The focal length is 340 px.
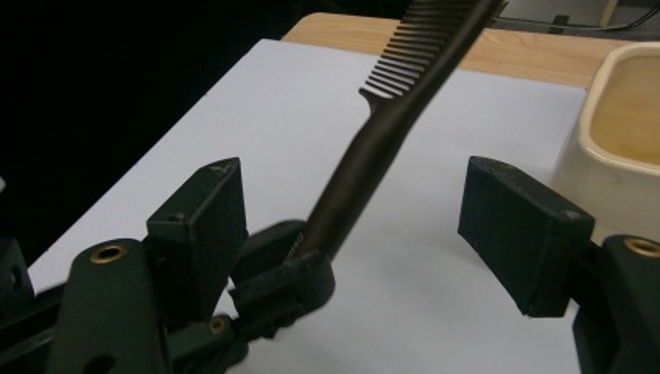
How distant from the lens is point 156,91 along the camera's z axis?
100.0cm

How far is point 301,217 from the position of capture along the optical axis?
0.967 feet

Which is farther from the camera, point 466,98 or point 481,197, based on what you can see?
point 466,98

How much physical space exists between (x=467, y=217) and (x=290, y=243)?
7.4 centimetres

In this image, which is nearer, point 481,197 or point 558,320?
point 481,197

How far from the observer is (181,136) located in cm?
40.9

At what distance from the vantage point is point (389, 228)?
26.7 cm

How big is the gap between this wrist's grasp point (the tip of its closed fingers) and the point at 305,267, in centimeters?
3.1

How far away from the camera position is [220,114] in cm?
41.2

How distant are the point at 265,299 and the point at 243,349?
20 millimetres

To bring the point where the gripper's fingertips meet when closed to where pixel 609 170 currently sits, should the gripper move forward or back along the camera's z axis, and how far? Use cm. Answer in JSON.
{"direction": "forward", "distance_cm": 2.7}

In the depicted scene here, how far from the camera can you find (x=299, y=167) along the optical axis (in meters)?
0.329

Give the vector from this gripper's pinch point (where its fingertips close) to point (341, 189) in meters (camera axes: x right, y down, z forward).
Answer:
(-0.004, -0.008, 0.020)

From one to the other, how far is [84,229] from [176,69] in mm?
812

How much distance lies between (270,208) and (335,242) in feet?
0.595

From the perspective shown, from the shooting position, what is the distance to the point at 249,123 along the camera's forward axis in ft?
1.266

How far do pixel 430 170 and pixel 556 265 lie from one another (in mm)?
217

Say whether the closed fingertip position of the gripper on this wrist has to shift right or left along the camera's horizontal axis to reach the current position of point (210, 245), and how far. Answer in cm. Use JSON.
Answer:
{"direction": "left", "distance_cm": 3.6}

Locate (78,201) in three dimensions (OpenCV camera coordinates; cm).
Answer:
(-68.0, 3.8, 91.1)

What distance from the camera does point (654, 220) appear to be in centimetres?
14.7

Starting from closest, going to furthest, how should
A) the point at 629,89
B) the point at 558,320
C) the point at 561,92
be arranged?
the point at 629,89 → the point at 558,320 → the point at 561,92

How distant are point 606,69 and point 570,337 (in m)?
0.150

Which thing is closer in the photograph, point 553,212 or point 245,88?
point 553,212

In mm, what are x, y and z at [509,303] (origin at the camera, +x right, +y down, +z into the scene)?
(116, 74, 215)

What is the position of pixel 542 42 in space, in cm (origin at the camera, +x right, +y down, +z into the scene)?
(23.2, -15.7, 36.3)

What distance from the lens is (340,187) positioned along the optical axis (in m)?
0.132

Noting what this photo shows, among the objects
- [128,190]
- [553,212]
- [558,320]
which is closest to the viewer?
[553,212]
